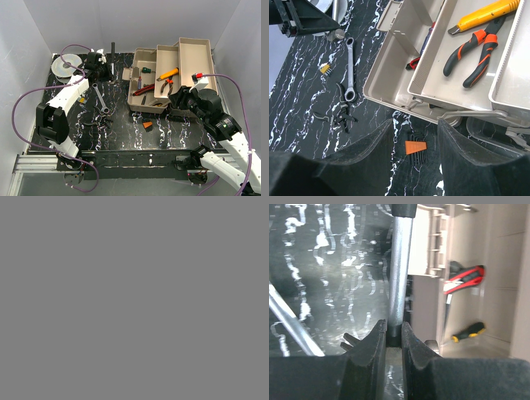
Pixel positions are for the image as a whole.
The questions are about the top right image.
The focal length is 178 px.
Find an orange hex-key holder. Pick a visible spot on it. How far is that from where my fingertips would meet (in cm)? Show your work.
Where the fingertips would meet: pixel (408, 120), depth: about 14.9 cm
Orange hex-key holder: pixel (415, 147), depth: about 40.5 cm
Ahead = object depth - fingertip depth = 40.5 - 14.9 = 25.6 cm
Right of the fingertips: about 0.4 cm
Down from the fingertips: about 9.1 cm
Total distance = sqrt(ahead^2 + right^2 + down^2) = sqrt(25.6^2 + 0.4^2 + 9.1^2) = 27.2 cm
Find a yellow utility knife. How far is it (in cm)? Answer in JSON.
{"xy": [484, 14], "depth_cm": 28.5}
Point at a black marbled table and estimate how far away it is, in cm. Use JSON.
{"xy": [297, 101], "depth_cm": 61.1}
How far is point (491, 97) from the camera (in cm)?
16.1
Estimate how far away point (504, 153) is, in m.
0.345
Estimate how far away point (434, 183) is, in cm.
37.6
